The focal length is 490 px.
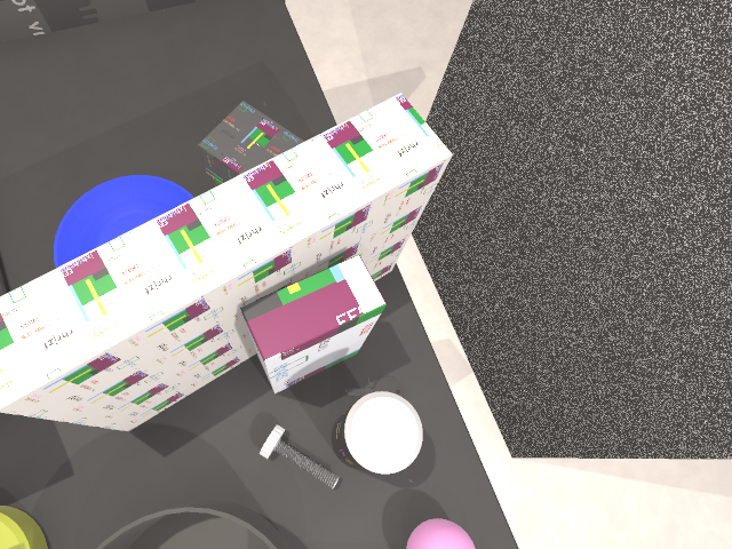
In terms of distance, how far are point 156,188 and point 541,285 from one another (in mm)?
678

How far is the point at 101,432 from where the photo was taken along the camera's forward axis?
422 millimetres

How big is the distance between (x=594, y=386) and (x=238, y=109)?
71.8cm

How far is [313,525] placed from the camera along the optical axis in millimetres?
422

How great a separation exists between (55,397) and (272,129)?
0.311m

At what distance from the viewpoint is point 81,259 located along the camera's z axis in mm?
261

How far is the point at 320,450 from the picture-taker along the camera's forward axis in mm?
444

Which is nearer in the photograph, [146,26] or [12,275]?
[12,275]

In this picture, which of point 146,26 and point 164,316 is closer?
point 164,316

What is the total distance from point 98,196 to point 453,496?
17.63 inches

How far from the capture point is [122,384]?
0.310 metres

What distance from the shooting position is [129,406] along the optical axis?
0.361 meters

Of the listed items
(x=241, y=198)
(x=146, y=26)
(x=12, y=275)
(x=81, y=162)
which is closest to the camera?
(x=241, y=198)

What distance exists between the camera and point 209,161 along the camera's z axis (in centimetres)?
47.3

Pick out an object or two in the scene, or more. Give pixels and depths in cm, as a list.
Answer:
- can (378, 434): 32.7 cm
- box (199, 273): 26.8 cm
- bolt (296, 456): 42.2 cm

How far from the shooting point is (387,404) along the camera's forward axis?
335mm

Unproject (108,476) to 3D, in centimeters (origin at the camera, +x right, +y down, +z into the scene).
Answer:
(-22.5, 17.7, 41.1)

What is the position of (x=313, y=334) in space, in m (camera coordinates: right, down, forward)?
(-0.033, 0.038, 0.310)
